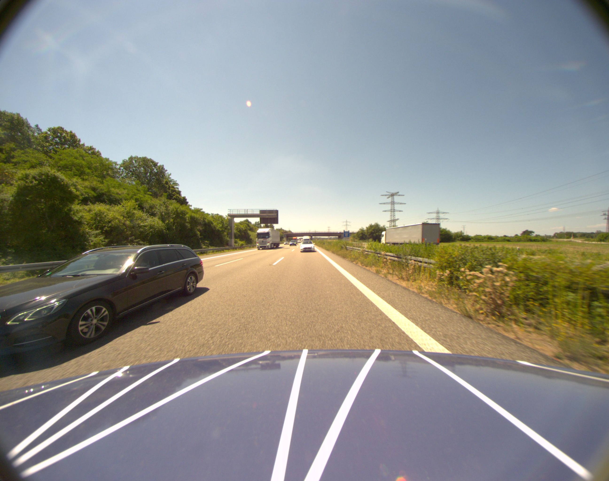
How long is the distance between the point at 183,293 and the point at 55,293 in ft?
8.36

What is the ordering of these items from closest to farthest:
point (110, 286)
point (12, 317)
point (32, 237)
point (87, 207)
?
point (12, 317) → point (110, 286) → point (32, 237) → point (87, 207)

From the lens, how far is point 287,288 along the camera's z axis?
7370mm

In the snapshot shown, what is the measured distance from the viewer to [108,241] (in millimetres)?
18960

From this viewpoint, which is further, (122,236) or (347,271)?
(122,236)

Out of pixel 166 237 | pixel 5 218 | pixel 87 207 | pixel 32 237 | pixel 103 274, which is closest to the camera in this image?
pixel 103 274

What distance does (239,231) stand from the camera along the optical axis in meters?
58.0

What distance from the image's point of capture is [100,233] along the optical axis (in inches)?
741

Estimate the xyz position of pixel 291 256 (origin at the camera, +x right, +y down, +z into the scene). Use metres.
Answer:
(-1.36, 1.37, 21.02)

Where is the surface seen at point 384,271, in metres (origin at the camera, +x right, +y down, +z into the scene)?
(3.44, 1.25, 9.27)

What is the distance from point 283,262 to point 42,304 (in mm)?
12625

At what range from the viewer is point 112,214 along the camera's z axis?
20.1m

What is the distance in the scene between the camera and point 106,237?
1971 centimetres

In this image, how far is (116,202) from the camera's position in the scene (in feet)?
87.1

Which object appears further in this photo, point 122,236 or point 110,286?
point 122,236

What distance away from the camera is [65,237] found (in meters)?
16.5

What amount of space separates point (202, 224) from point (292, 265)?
29137 millimetres

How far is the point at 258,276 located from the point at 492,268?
839cm

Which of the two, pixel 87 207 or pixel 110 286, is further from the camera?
pixel 87 207

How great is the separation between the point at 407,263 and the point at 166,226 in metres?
28.8

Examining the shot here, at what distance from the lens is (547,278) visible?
3855 millimetres

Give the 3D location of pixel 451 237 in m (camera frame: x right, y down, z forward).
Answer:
(19.03, -0.76, 27.94)

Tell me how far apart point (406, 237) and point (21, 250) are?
4002 cm
